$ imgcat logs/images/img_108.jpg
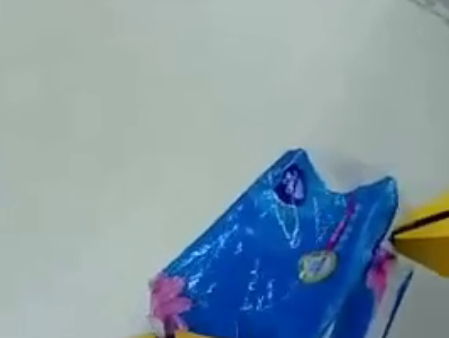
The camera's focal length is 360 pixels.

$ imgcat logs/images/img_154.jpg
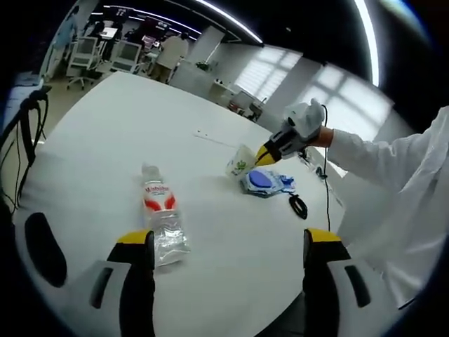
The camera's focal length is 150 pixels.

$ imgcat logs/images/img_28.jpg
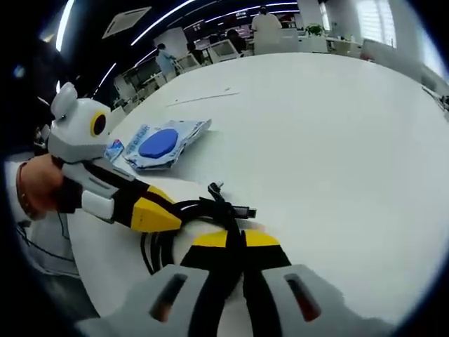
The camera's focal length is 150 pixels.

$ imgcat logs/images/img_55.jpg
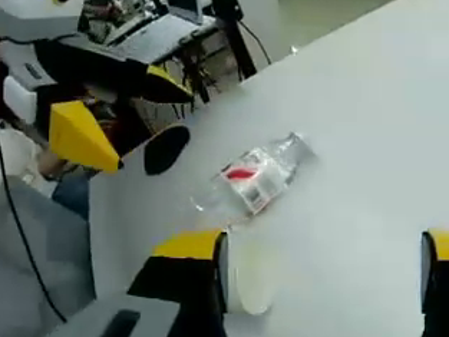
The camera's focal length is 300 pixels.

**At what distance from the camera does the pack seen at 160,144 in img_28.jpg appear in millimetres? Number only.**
246

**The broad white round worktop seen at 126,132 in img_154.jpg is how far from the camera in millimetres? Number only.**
308

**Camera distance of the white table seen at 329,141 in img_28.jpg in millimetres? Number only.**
161

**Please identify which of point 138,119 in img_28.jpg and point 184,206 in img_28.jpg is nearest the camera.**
point 184,206 in img_28.jpg

